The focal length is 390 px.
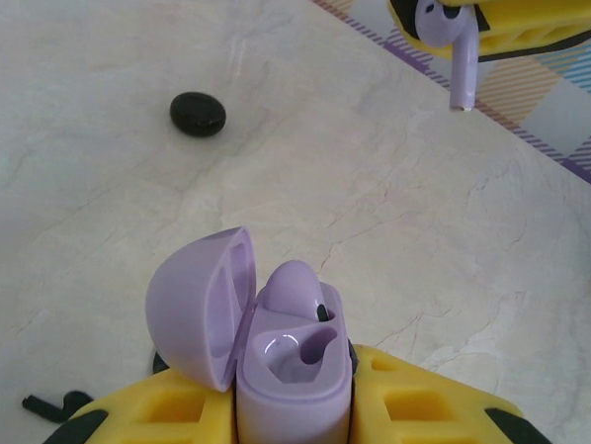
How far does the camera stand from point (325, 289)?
0.299 ft

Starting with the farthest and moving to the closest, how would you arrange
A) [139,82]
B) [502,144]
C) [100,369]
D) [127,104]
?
[502,144] → [139,82] → [127,104] → [100,369]

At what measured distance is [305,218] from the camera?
0.322m

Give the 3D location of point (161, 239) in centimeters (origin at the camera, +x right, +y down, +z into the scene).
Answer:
(-9.2, 1.2, 26.5)

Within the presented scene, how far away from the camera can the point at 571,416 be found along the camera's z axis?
27.8 cm

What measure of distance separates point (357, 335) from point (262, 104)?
0.258 meters

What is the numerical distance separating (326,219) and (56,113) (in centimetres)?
23.5

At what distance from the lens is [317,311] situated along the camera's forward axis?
0.266ft

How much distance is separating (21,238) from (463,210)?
1.242 feet

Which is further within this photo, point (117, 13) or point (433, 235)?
point (117, 13)

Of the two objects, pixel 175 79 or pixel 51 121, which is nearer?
pixel 51 121

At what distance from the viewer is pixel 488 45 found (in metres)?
0.115

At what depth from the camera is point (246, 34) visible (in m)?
0.497

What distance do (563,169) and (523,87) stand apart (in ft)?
0.481

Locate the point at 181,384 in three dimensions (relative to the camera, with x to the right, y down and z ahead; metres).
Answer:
(-0.020, 0.028, 0.067)

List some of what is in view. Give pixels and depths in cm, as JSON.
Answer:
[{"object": "counter", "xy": [377, 183], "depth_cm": 38.2}, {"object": "black case", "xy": [199, 115], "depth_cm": 33.4}, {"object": "empty socket", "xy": [283, 354], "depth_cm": 7.2}, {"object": "lavender case", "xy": [283, 409], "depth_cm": 5.8}]

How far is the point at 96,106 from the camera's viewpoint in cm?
32.7

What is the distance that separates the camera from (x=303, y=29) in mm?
563
